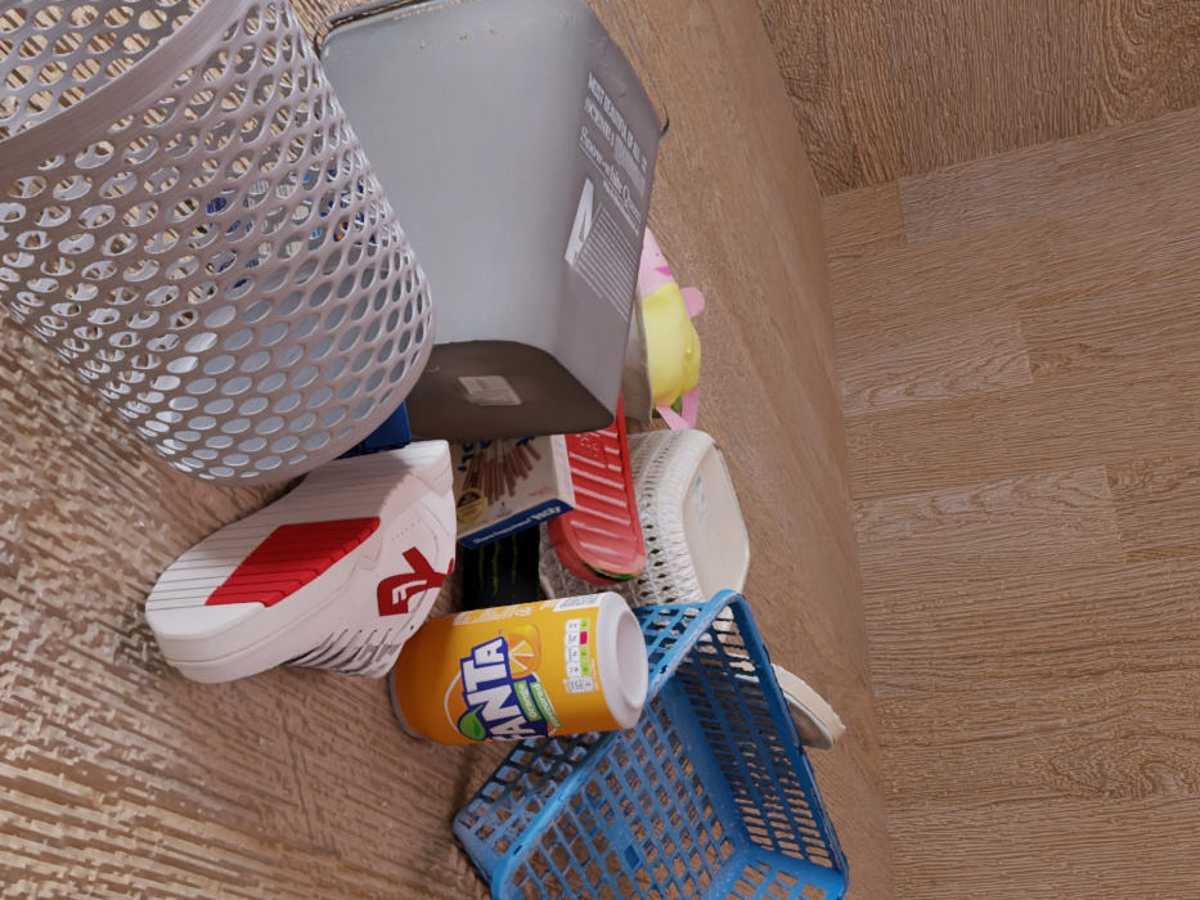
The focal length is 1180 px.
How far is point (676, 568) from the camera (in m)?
0.893
